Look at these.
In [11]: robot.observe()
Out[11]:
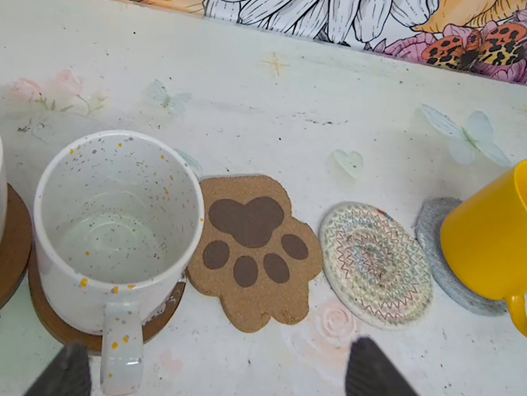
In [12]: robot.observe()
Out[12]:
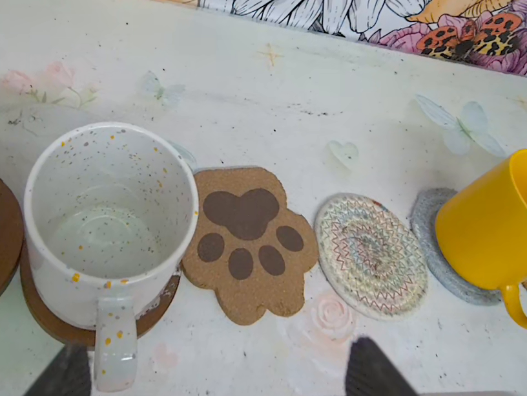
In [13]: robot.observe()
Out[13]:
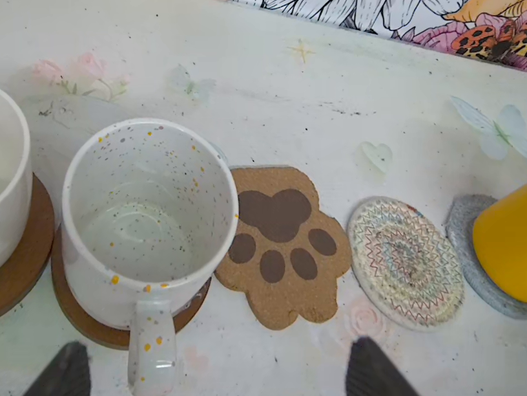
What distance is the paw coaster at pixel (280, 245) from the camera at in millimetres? 352
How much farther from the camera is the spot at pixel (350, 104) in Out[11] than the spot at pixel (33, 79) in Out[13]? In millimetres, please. 166
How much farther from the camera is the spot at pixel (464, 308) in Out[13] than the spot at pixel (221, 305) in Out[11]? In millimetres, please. 60
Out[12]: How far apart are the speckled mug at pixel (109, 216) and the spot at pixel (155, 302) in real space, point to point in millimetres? 64
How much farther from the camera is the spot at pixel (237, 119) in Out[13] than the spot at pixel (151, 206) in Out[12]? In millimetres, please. 102
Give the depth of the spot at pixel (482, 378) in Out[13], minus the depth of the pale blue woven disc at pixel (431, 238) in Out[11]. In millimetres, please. -68
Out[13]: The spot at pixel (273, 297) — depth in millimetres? 331
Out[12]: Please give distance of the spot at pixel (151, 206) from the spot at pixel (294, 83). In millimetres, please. 248
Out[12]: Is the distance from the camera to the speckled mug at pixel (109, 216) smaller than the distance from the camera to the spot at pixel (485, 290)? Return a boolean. true
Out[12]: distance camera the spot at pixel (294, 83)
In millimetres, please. 480
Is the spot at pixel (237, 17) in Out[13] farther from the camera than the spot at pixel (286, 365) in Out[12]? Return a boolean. true
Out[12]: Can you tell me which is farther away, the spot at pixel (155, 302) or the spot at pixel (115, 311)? spot at pixel (155, 302)
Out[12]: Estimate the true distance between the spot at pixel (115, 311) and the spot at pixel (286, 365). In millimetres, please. 160
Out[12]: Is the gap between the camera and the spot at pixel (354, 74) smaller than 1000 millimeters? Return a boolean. true
